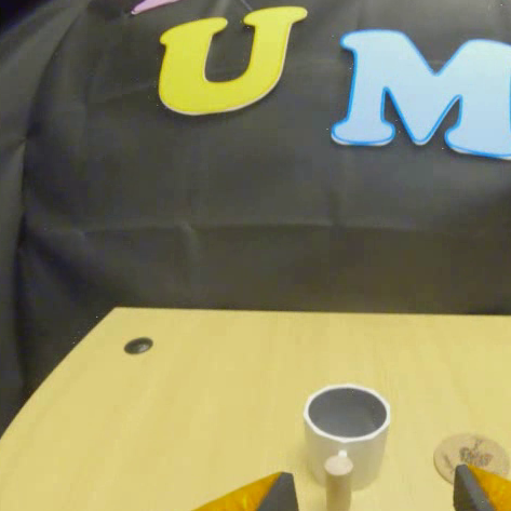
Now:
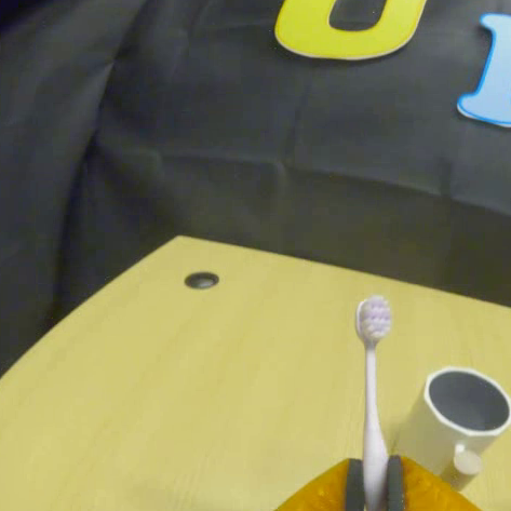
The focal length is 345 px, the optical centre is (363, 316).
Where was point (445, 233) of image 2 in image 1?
[347, 259]
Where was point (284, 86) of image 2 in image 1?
[176, 148]
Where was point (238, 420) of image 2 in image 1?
[162, 452]
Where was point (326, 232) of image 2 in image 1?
[238, 280]
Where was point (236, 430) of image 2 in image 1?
[160, 460]
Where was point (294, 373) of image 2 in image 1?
[212, 406]
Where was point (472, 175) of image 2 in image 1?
[358, 198]
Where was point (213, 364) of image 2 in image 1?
[140, 408]
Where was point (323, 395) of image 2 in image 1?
[239, 422]
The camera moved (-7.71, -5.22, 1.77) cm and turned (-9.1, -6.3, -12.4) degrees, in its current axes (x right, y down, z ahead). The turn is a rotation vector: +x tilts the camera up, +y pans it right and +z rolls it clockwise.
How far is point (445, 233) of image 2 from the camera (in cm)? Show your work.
Same point in image 1: (347, 259)
Lens distortion: too large to triangulate
Depth: about 64.2 cm
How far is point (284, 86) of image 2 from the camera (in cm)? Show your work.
Same point in image 1: (176, 148)
Lens distortion: too large to triangulate
Depth: about 52.3 cm
